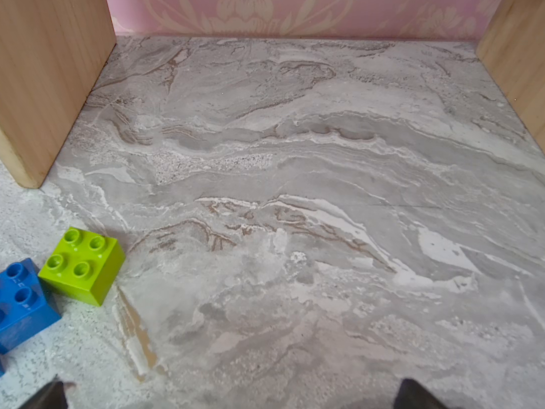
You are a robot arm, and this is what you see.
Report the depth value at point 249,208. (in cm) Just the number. 23.0
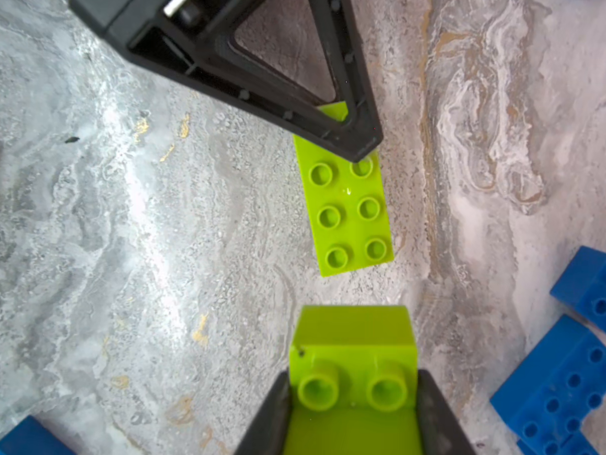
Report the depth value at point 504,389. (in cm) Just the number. 18.3
